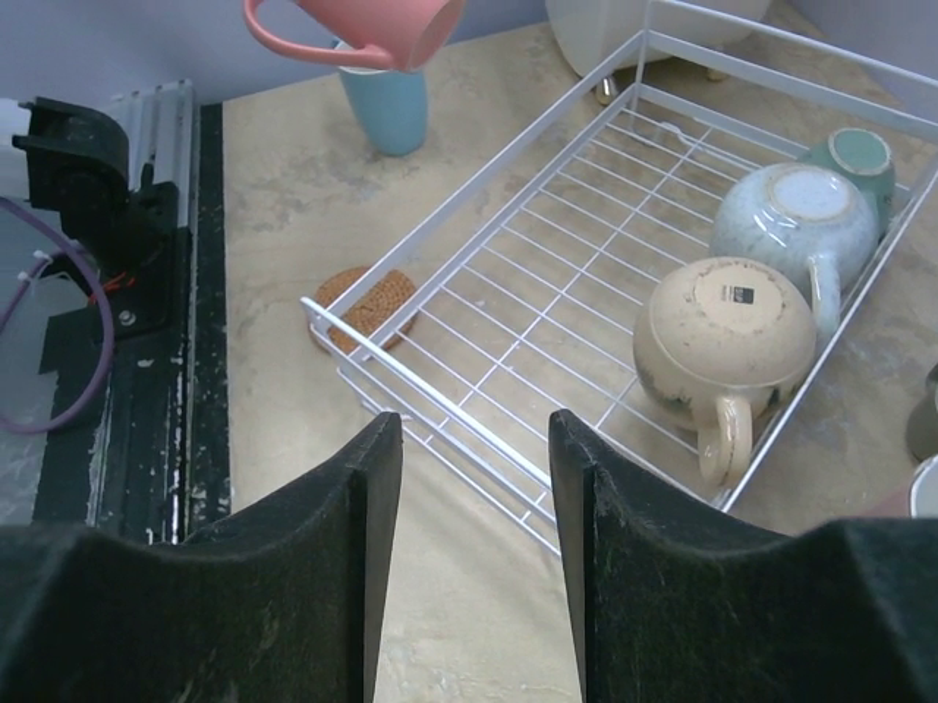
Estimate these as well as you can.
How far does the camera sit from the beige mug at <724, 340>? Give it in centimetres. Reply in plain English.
Looking through the camera, the beige mug at <724, 340> is about 30.5 centimetres away.
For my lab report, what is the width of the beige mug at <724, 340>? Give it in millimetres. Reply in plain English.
The breadth of the beige mug at <724, 340> is about 93 millimetres.
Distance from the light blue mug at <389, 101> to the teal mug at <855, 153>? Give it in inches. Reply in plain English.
A string stretched from the teal mug at <855, 153> to the light blue mug at <389, 101> would measure 15.6 inches.
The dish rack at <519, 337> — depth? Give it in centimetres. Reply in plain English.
The dish rack at <519, 337> lies at roughly 45.5 centimetres from the camera.
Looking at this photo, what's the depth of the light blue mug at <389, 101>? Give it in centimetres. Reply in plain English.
From the lens, the light blue mug at <389, 101> is about 55.2 centimetres away.
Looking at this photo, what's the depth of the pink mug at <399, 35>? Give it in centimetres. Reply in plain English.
From where the picture was taken, the pink mug at <399, 35> is about 32.6 centimetres away.
